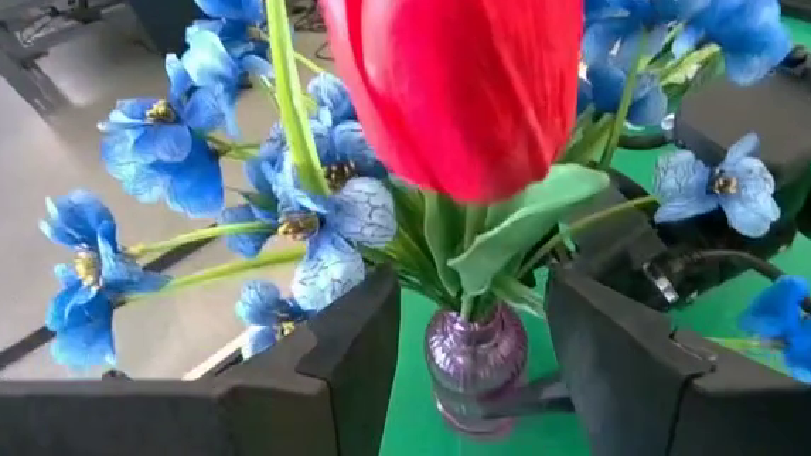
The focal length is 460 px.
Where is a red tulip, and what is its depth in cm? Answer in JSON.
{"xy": [452, 61], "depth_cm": 5.4}
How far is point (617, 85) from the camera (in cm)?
14.2
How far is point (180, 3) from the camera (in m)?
1.774
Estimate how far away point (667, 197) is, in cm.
14.3
